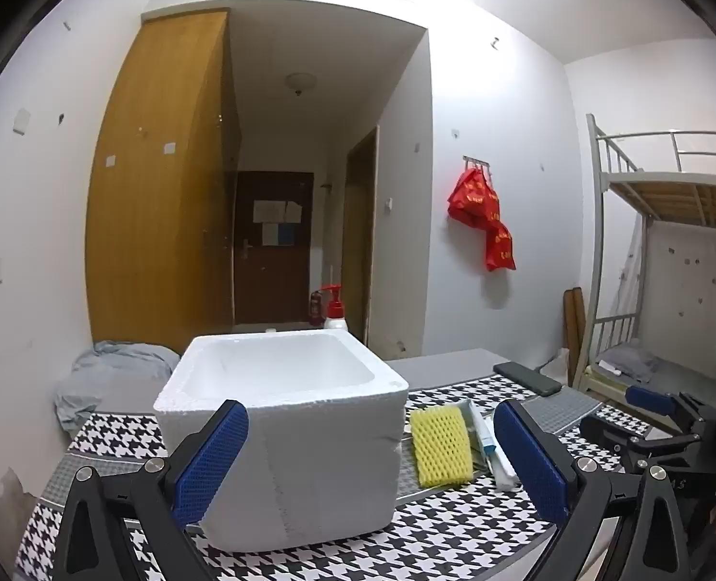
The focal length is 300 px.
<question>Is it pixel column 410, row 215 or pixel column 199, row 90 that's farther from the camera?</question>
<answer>Pixel column 410, row 215 is deeper.</answer>
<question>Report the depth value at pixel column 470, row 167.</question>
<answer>Depth: 153 centimetres.</answer>
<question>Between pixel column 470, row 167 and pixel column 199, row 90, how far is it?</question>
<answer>Just about 156 centimetres.</answer>
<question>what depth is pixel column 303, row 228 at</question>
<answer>It's roughly 388 centimetres from the lens.</answer>
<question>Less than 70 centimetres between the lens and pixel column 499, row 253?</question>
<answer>Nope.</answer>
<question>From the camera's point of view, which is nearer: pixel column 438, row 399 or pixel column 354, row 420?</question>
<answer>Pretty sure it's pixel column 354, row 420.</answer>
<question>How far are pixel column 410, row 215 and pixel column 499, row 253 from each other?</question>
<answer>Straight line: 57 centimetres.</answer>
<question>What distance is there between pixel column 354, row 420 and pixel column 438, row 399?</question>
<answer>My estimate is 36 centimetres.</answer>
